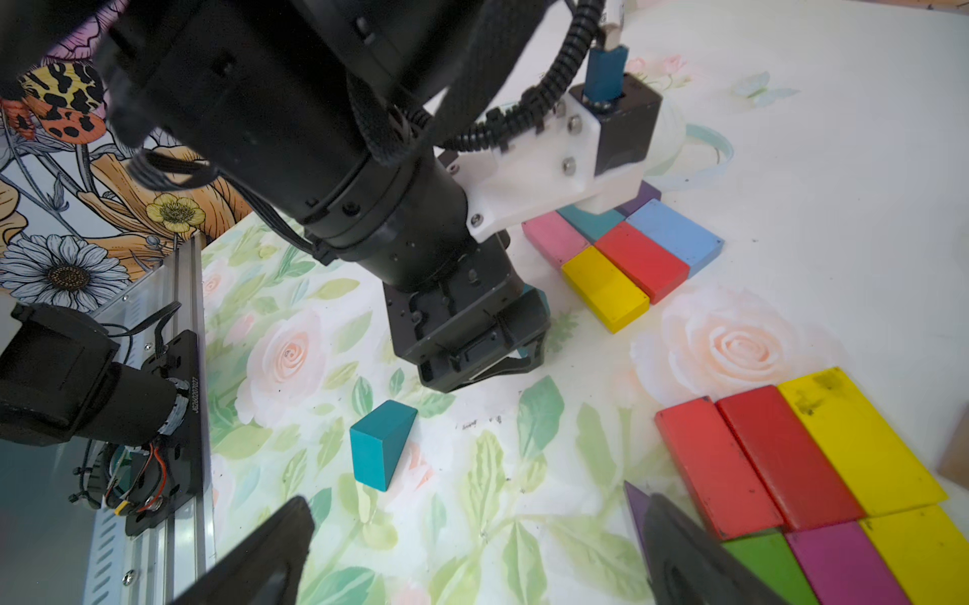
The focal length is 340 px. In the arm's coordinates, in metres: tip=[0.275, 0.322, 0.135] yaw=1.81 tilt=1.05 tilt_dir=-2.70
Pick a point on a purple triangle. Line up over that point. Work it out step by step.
Purple triangle: at (637, 498)
Spot straight below the gripper: (550, 526)
Offset right in the picture ≈ 0.049 m
Offset up in the picture ≈ 0.011 m
Picture right, in the arm's axes = (cos(yaw), sin(yaw)) = (cos(1.81), sin(1.81)) = (-0.237, 0.972)
Picture up, in the arm's axes = (-sin(yaw), cos(yaw)) = (-0.972, -0.237)
Move = offset right × picture right + offset up × picture up = 0.049 × (-0.237, 0.972) + 0.011 × (-0.972, -0.237) = (-0.022, 0.045) m
Target = tip + move = (0.275, 0.322) + (-0.022, 0.045) = (0.253, 0.367) m
Distance to move = √((-0.022)² + 0.045²) = 0.050 m
Lined up already (within 0.02 m)? 0.050 ≥ 0.02, so no
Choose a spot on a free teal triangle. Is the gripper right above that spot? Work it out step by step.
Free teal triangle: at (378, 433)
Spot straight below the gripper: (550, 526)
Offset right in the picture ≈ -0.106 m
Offset up in the picture ≈ 0.051 m
Picture right, in the arm's axes = (cos(yaw), sin(yaw)) = (cos(1.81), sin(1.81)) = (-0.237, 0.972)
Picture up, in the arm's axes = (-sin(yaw), cos(yaw)) = (-0.972, -0.237)
Move = offset right × picture right + offset up × picture up = -0.106 × (-0.237, 0.972) + 0.051 × (-0.972, -0.237) = (-0.024, -0.115) m
Target = tip + move = (0.275, 0.322) + (-0.024, -0.115) = (0.251, 0.207) m
Distance to move = √((-0.024)² + (-0.115)²) = 0.117 m
Lined up (within 0.02 m)? 0.117 ≥ 0.02, so no
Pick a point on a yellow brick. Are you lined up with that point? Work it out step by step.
Yellow brick: at (617, 301)
Spot straight below the gripper: (550, 526)
Offset right in the picture ≈ 0.062 m
Offset up in the picture ≈ 0.123 m
Picture right, in the arm's axes = (cos(yaw), sin(yaw)) = (cos(1.81), sin(1.81)) = (-0.237, 0.972)
Picture up, in the arm's axes = (-sin(yaw), cos(yaw)) = (-0.972, -0.237)
Move = offset right × picture right + offset up × picture up = 0.062 × (-0.237, 0.972) + 0.123 × (-0.972, -0.237) = (-0.134, 0.031) m
Target = tip + move = (0.275, 0.322) + (-0.134, 0.031) = (0.141, 0.353) m
Distance to move = √((-0.134)² + 0.031²) = 0.138 m
Lined up (within 0.02 m)? 0.138 ≥ 0.02, so no
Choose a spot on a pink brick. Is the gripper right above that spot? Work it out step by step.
Pink brick: at (553, 236)
Spot straight below the gripper: (550, 526)
Offset right in the picture ≈ 0.026 m
Offset up in the picture ≈ 0.187 m
Picture right, in the arm's axes = (cos(yaw), sin(yaw)) = (cos(1.81), sin(1.81)) = (-0.237, 0.972)
Picture up, in the arm's axes = (-sin(yaw), cos(yaw)) = (-0.972, -0.237)
Move = offset right × picture right + offset up × picture up = 0.026 × (-0.237, 0.972) + 0.187 × (-0.972, -0.237) = (-0.188, -0.019) m
Target = tip + move = (0.275, 0.322) + (-0.188, -0.019) = (0.087, 0.303) m
Distance to move = √((-0.188)² + (-0.019)²) = 0.189 m
Lined up (within 0.02 m)? 0.189 ≥ 0.02, so no
